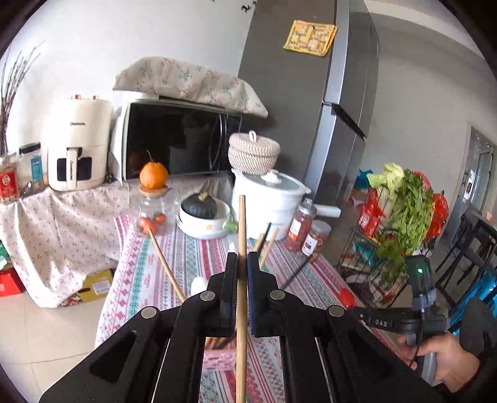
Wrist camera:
| range to the dark green squash near [199, 205] | 0.524 m |
| width across the dark green squash near [199, 205] | 0.105 m |
| line length the white bowl near [202, 225] to the dark green squash near [199, 205] | 0.060 m |
